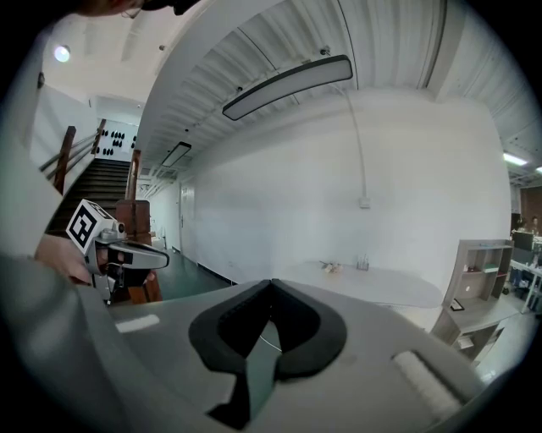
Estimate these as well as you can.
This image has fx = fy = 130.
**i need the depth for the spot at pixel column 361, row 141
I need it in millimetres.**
About 955 millimetres.

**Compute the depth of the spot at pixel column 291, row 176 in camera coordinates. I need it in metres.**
Roughly 1.356 metres from the viewpoint.

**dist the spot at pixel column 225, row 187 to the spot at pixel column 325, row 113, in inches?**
The distance is about 67.1 inches.

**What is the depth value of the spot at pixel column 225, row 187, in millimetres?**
1968 millimetres, roughly.

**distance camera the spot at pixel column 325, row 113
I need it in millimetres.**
1107 millimetres, roughly.

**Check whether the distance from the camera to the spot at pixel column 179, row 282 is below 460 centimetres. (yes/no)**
yes

